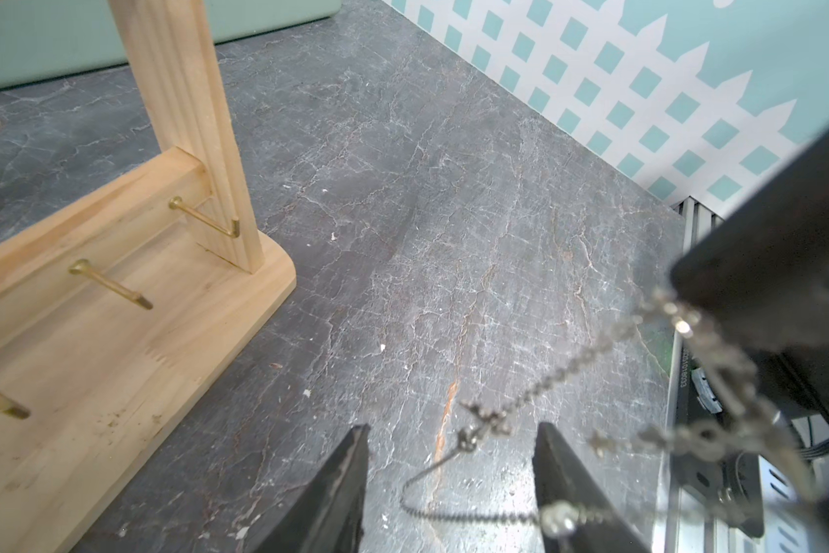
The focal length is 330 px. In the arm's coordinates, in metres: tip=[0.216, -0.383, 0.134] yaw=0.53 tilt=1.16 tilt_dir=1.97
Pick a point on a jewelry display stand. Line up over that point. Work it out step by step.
Jewelry display stand: at (103, 323)
Going straight down, the gripper lands at: (385, 493)
Gap right in the picture ≈ -0.162 m
Gap up in the picture ≈ 0.066 m
Picture right, in the arm's axes = (cos(yaw), sin(yaw)) = (cos(0.53), sin(0.53)) = (0.863, 0.506)
Picture up, in the arm's axes = (-sin(yaw), cos(yaw)) = (-0.506, 0.863)
Move = gap right · picture right + gap up · picture up = -0.162 · (0.863, 0.506) + 0.066 · (-0.506, 0.863) = (-0.173, -0.025) m
Goal = tip + move = (0.216, -0.383) + (-0.173, -0.025) = (0.043, -0.408) m
Length of the move = √((-0.173)² + (-0.025)²) = 0.175 m
Already lined up (within 0.02 m)? 0.175 ≥ 0.02, so no
